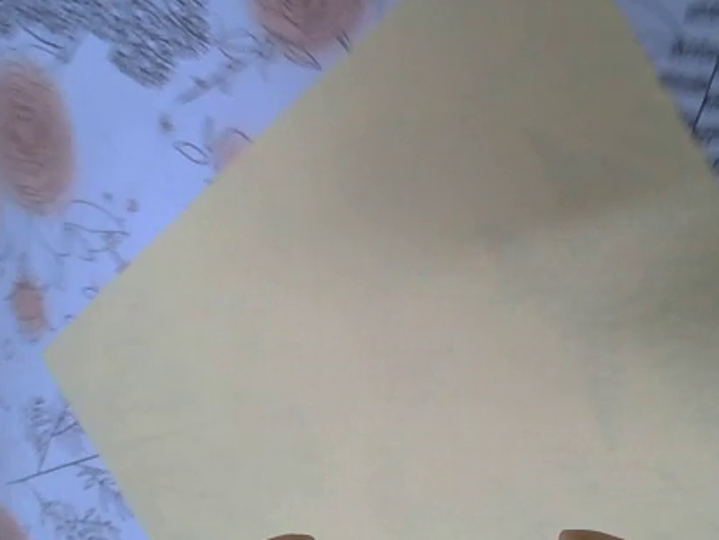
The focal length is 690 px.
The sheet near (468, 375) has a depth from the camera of 139 millimetres.
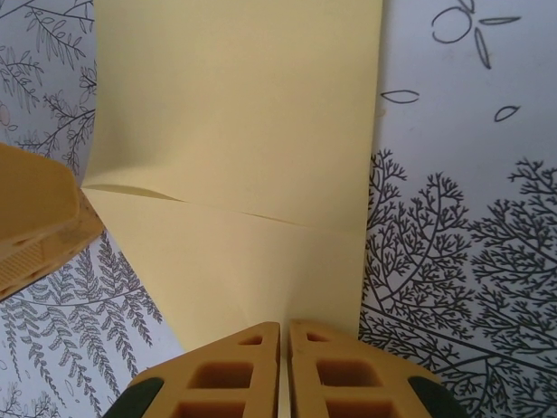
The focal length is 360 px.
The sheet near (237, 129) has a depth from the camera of 94 millimetres.
